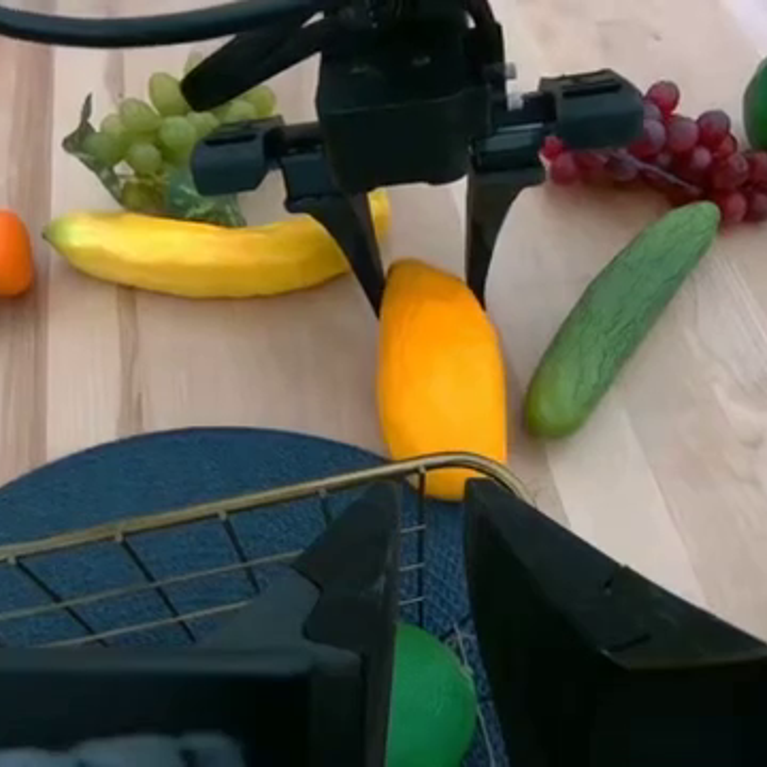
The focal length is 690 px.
The scene depth at the fruit @ 625,299 is 33 centimetres.
The real width of the fruit @ 625,299 is roughly 3 centimetres.
